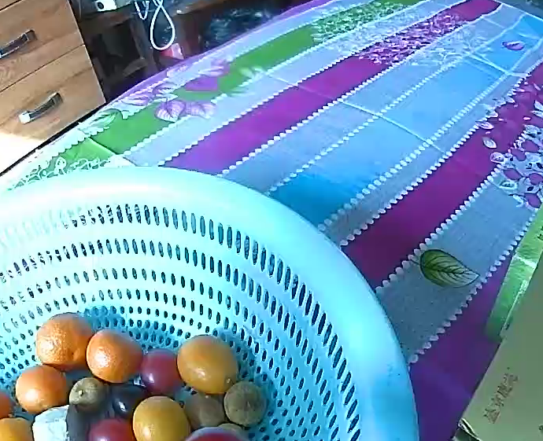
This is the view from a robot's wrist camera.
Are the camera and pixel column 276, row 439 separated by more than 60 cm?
no
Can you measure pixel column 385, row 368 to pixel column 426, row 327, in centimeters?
That's roughly 15.6 cm.
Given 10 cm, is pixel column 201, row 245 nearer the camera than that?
no
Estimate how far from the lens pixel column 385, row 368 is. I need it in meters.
0.180 m.
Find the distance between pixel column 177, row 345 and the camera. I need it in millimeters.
319 mm or so.
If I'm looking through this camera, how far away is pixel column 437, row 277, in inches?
13.9 in, roughly.
